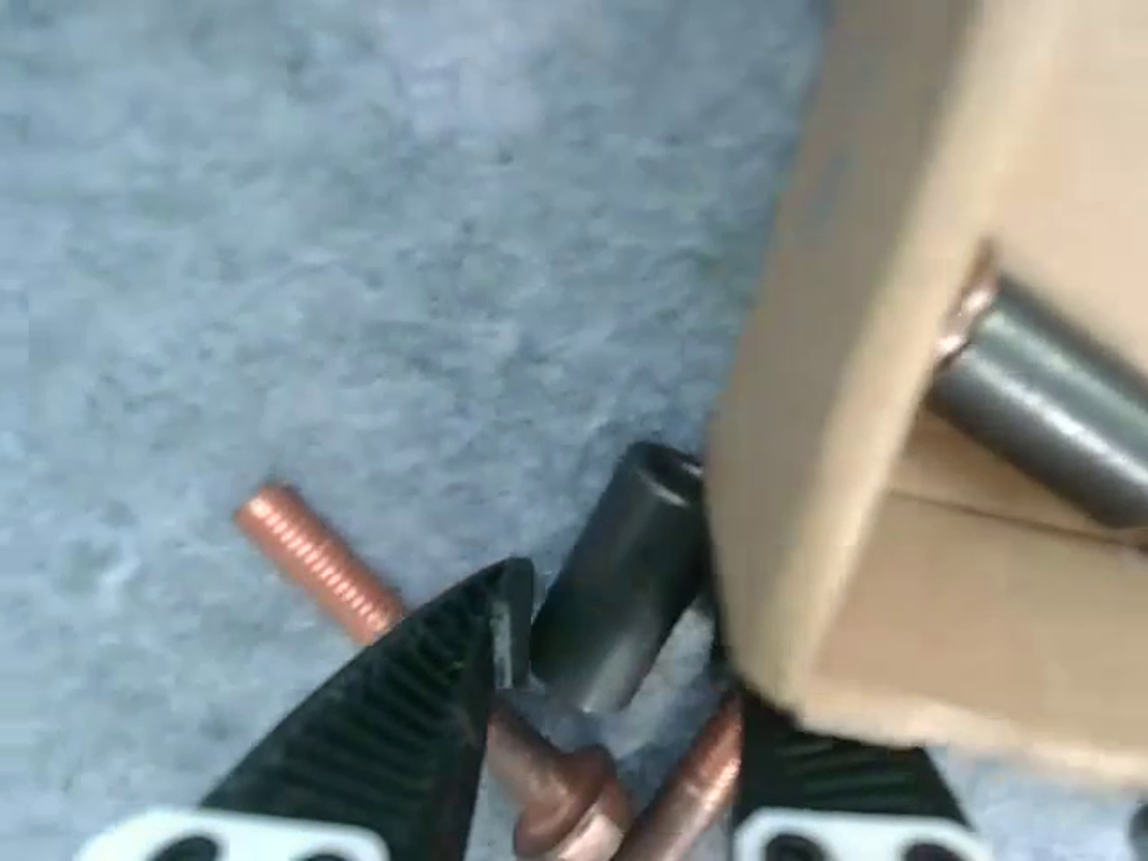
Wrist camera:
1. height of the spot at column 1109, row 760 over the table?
Approx. 4.9 centimetres
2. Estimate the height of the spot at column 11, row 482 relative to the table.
Approx. 0.0 centimetres
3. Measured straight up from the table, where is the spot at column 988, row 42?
Approx. 5.2 centimetres
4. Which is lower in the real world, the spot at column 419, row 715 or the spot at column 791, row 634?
The spot at column 419, row 715
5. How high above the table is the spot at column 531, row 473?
Approx. 0.0 centimetres
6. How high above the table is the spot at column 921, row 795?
Approx. 4.0 centimetres
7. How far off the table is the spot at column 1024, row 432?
Approx. 1.9 centimetres
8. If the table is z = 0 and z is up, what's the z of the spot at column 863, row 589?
Approx. 3.2 centimetres
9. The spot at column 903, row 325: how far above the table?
Approx. 5.3 centimetres
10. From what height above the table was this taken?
Approx. 10.5 centimetres
